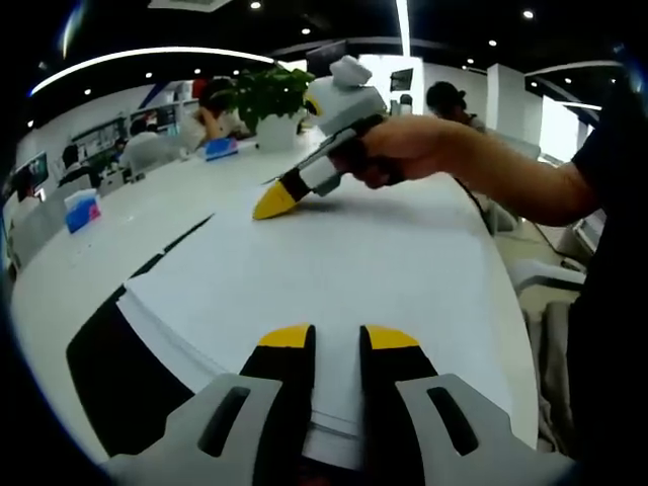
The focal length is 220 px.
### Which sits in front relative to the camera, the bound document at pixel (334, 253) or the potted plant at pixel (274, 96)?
bound document

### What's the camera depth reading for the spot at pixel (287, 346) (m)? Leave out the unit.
0.088

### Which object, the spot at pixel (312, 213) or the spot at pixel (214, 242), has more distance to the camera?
spot at pixel (312, 213)

